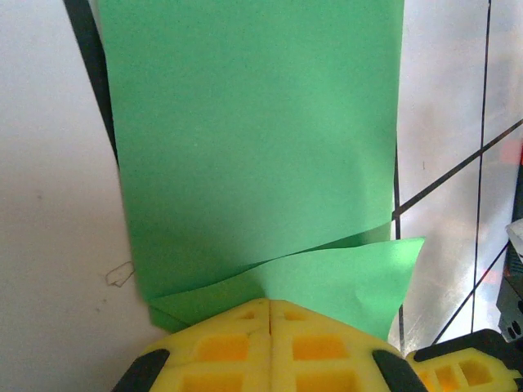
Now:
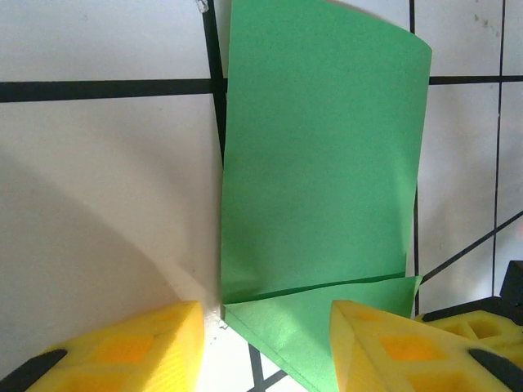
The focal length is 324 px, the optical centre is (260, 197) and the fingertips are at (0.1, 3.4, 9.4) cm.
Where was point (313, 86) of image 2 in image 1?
out of view
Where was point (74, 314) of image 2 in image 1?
out of view
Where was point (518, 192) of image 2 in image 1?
[505, 104]
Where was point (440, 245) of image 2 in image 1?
[422, 164]
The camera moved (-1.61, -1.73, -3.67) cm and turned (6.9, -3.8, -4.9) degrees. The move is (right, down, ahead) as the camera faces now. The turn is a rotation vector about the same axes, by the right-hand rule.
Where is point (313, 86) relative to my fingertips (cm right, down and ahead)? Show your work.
Same point in image 1: out of view, so can't triangulate
Estimated depth ≈ 10.9 cm
Right of the camera = (x - centre x) · depth / focal length = (313 - 260) · 10.9 / 324 = 1.8 cm
Down from the camera = (y - centre y) · depth / focal length = (86 - 197) · 10.9 / 324 = -3.7 cm
From the fingertips = (right, down, depth) - fingertips = (1.8, -3.7, 10.9) - (0.1, 3.4, 9.4) = (1.7, -7.1, 1.5) cm
Between the fingers? no
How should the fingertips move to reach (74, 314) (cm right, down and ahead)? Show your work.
Same point in image 1: out of view, so can't triangulate
Estimated depth ≈ 7.5 cm
Right of the camera = (x - centre x) · depth / focal length = (74 - 260) · 7.5 / 324 = -4.3 cm
Down from the camera = (y - centre y) · depth / focal length = (314 - 197) · 7.5 / 324 = 2.7 cm
From the fingertips = (right, down, depth) - fingertips = (-4.3, 2.7, 7.5) - (0.1, 3.4, 9.4) = (-4.4, -0.7, -1.9) cm
Between the fingers? maybe
